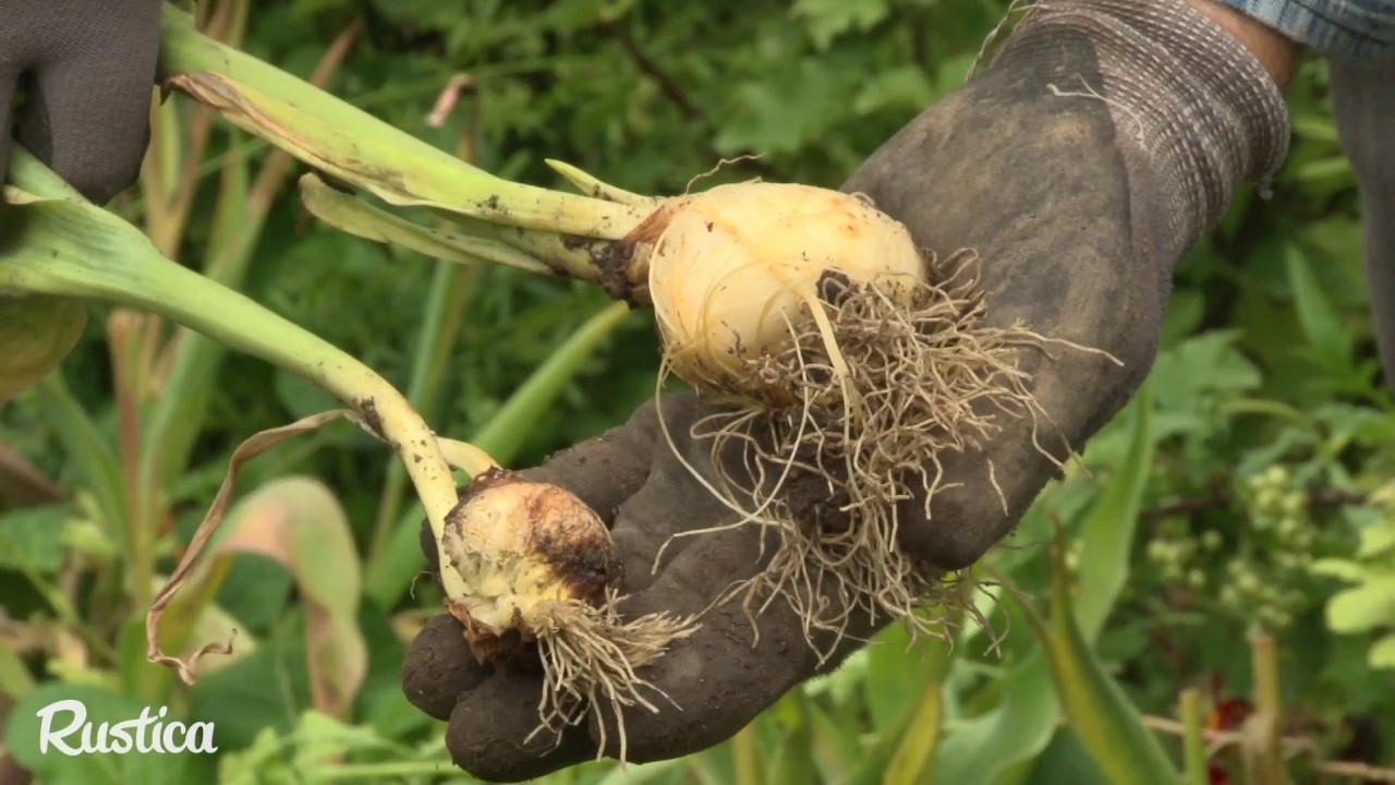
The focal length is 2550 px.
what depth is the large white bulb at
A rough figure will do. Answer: around 58 cm
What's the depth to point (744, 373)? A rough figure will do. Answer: around 58 cm
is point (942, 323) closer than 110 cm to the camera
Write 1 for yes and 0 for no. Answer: 1
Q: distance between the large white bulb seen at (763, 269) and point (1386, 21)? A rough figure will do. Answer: around 17 cm
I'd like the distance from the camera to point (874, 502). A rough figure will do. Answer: around 56 cm
